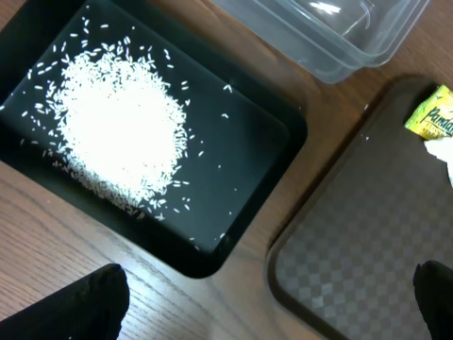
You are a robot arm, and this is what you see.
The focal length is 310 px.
Input: To move the brown tray at (383, 220) toward the middle of the image, do I slide it right or left?
[A] right
[B] left
Output: B
Input: To get the brown tray at (383, 220) centred in the shot as soon as possible, should the camera turn right or left?
[A] right
[B] left
Output: A
